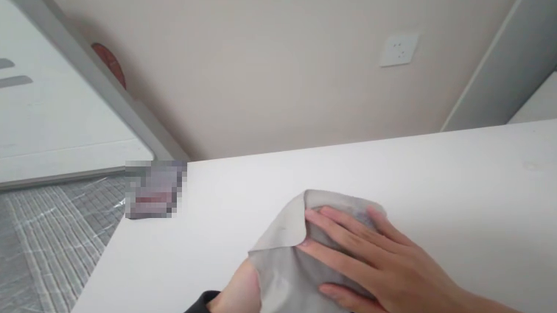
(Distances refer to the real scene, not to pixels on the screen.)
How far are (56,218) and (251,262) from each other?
782mm

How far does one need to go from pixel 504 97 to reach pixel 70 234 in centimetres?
129.6

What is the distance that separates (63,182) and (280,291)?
0.946m

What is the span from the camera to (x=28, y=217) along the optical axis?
670mm

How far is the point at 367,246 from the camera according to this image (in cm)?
18.3

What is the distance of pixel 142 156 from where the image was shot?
2.343 feet

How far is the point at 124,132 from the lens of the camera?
0.662 meters

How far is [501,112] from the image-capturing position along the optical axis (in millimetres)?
712

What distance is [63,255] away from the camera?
53.3cm

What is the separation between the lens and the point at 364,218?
8.61 inches

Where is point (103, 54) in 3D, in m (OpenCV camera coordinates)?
(-0.433, -0.330, 0.628)

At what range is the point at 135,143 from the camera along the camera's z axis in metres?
0.684

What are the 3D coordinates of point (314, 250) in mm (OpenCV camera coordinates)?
(30, 103, 179)

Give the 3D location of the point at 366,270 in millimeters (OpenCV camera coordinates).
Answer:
(70, 119, 171)

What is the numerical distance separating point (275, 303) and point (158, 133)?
68.4 cm

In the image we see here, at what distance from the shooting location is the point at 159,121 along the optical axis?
2.318ft

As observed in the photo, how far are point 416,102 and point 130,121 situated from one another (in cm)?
84.3
